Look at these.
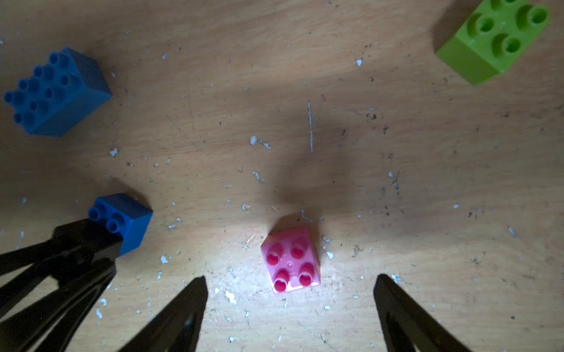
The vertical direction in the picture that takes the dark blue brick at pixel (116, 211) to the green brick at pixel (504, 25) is up.
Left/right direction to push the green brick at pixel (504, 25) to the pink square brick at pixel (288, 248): left.
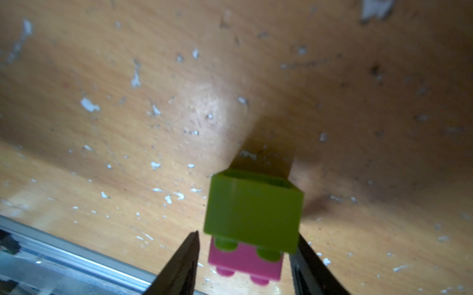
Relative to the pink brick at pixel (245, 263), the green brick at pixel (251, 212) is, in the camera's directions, 0.2 centimetres right, 2.4 centimetres up and 0.7 centimetres back.
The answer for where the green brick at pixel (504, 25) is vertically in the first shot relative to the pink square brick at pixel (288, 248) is up.
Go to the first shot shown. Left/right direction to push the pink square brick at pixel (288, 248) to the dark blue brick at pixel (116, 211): left.
